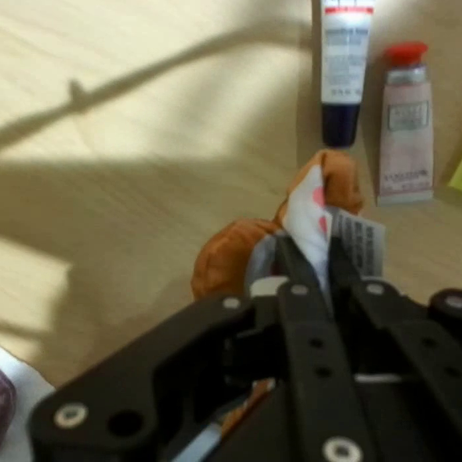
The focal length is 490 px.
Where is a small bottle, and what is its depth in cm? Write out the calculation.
Pixel: (405, 182)
Opposite edges: (404, 202), (413, 42)
Size in the image = √((413 - 404)² + (202 - 42)²) = 160 px
Real size ≈ 7.7 cm
Distance = focal length × real size / size in the image = 490 × 7.7 / 160 = 23.6 cm
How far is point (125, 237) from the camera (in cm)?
27.7
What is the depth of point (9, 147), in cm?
26.4
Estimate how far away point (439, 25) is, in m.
0.227
